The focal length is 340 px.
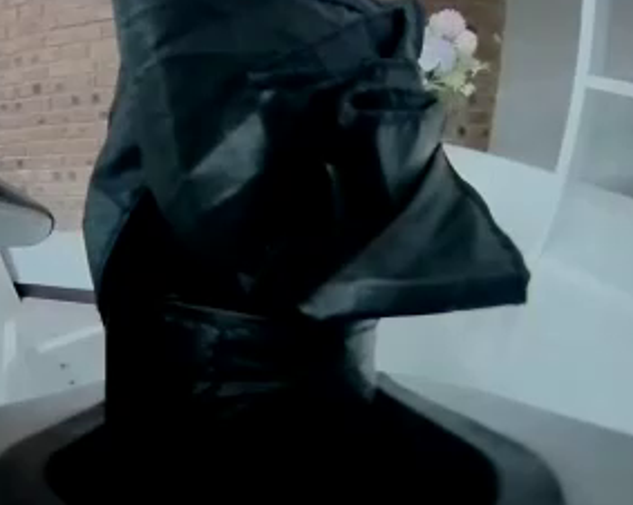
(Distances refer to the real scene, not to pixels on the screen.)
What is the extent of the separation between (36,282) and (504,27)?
7.232 feet

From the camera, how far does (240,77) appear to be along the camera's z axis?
0.065m

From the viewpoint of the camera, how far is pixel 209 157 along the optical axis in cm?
6.4

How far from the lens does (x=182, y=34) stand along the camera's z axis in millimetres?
63

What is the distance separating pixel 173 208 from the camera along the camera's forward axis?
6.7cm

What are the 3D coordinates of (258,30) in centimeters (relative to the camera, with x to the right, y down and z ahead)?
(-1.2, -5.1, 6.7)

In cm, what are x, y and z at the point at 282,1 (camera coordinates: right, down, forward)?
(-0.7, -6.1, 6.9)

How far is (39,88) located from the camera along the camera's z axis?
919mm

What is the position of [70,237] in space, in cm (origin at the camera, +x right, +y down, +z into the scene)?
(-103.8, -4.2, 121.5)

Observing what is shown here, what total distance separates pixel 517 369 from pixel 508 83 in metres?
1.063

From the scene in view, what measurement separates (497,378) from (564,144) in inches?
11.93

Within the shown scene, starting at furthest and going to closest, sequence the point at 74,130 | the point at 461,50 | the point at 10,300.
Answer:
the point at 10,300, the point at 74,130, the point at 461,50

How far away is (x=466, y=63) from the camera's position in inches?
21.36

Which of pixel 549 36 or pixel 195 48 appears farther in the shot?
pixel 549 36

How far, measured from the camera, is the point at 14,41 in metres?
0.810

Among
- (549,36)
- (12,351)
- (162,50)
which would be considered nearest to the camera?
(162,50)

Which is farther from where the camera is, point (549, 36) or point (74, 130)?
point (74, 130)

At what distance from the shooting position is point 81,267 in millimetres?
1279

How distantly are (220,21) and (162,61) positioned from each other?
17 mm

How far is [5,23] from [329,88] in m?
1.554

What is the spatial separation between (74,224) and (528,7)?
187.3 cm

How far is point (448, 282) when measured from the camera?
6.6 cm

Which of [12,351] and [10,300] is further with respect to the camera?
[10,300]
